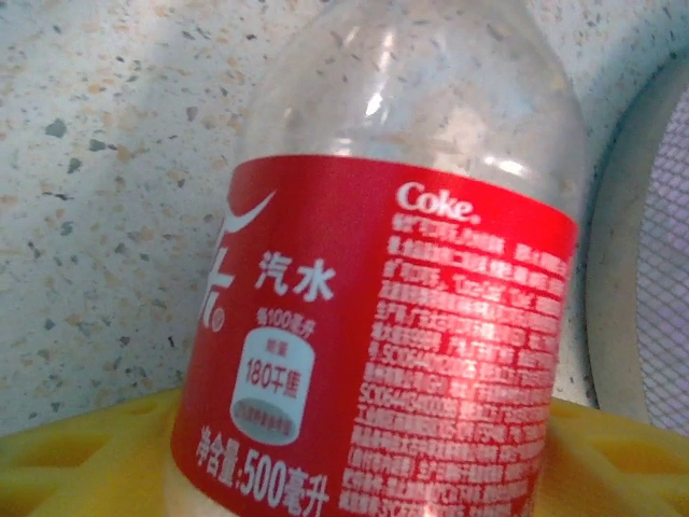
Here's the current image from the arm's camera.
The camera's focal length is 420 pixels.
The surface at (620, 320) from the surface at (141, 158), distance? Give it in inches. About 5.1 inches.
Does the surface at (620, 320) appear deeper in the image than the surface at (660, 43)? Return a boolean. False
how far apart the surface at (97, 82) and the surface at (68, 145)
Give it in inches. I get 0.6 inches.
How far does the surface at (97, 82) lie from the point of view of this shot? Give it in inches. Close to 3.8 inches.
